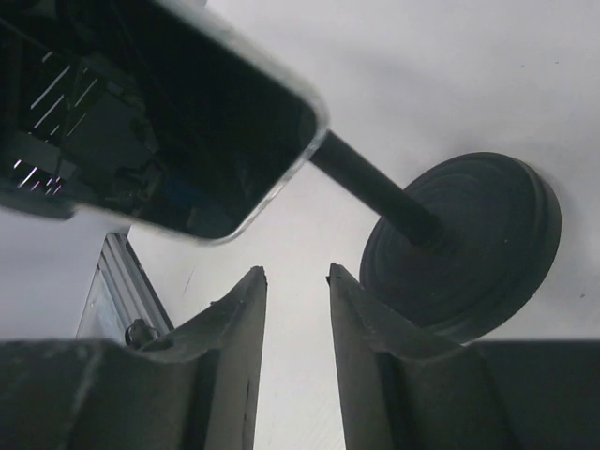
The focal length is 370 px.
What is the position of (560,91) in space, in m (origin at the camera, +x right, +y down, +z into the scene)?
(0.140, -0.075, 0.196)

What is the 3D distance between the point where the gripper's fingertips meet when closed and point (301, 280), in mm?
168

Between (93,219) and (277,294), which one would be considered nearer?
(277,294)

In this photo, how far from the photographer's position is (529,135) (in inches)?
8.04

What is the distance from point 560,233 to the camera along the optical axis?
0.19 metres

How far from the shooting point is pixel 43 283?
639 mm

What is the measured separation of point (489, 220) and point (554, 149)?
53 millimetres

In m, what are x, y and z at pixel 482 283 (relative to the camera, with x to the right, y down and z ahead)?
(0.095, 0.028, 0.190)

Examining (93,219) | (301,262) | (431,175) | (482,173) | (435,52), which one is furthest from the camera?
(93,219)

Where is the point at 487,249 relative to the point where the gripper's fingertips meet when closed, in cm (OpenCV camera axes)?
(10.0, -0.7, 4.2)

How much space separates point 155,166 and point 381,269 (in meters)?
0.16

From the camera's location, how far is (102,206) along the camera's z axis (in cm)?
12.2

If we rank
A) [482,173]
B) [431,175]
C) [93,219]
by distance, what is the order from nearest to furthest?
[482,173], [431,175], [93,219]

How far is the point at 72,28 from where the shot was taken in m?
0.09

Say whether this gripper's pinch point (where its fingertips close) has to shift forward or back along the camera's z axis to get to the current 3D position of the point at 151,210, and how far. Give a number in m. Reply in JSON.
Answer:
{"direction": "back", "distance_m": 0.023}

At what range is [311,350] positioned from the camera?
300mm

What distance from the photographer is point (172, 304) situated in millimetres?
468

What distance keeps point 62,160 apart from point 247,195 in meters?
0.06

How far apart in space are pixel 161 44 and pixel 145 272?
491 millimetres

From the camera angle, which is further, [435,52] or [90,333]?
[90,333]

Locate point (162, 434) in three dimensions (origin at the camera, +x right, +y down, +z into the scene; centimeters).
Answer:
(-1.8, 2.7, 4.7)

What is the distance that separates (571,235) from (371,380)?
18.1cm

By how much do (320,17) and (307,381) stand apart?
320mm

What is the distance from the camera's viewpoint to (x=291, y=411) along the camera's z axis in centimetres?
30.9

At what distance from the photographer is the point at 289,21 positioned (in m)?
0.36

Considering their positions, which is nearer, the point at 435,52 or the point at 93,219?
the point at 435,52

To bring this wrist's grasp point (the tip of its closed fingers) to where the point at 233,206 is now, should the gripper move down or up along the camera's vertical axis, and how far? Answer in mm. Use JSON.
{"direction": "up", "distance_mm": 26}
